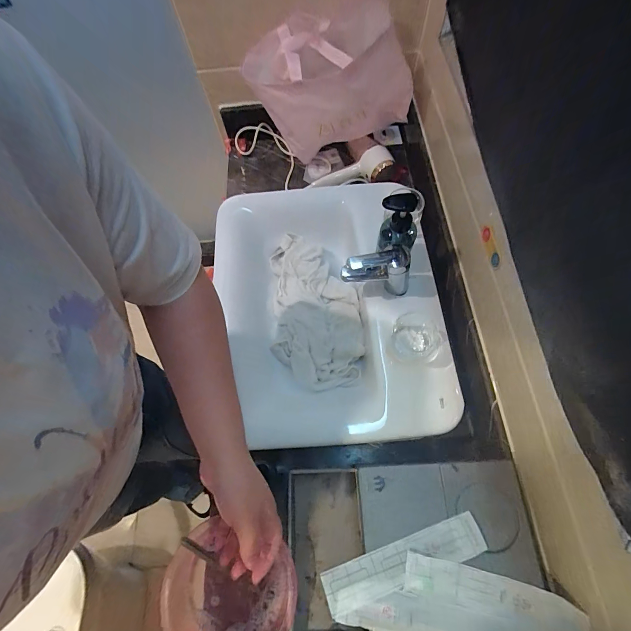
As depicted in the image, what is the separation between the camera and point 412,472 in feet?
1.573

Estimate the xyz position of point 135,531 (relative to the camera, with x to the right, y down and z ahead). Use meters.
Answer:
(-0.668, 0.800, 1.197)

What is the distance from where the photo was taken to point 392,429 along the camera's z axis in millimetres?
549

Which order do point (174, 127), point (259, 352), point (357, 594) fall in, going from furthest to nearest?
point (174, 127), point (259, 352), point (357, 594)

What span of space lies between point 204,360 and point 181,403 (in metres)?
0.055

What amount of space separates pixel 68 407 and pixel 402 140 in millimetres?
993

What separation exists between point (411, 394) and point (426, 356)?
0.240 feet

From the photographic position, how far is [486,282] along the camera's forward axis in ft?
1.820

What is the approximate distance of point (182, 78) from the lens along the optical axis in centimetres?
79.6

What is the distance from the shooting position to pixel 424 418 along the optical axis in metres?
0.542

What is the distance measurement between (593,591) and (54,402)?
57.8 cm

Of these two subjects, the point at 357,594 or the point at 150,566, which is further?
the point at 150,566

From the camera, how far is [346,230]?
75.7 cm

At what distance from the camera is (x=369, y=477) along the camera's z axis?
1.587ft

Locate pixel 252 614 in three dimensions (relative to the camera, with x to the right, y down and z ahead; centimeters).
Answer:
(-10.0, 47.5, 51.3)

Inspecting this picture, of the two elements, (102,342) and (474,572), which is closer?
(102,342)

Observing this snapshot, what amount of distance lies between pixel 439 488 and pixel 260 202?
25.19 inches

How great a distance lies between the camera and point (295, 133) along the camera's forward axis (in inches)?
30.45

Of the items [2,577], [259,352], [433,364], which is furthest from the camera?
[259,352]

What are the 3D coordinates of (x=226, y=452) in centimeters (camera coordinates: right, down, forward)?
(-10.2, 15.8, 37.3)

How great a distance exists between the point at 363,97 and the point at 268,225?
32.8cm

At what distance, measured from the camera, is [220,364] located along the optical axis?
39.8 cm
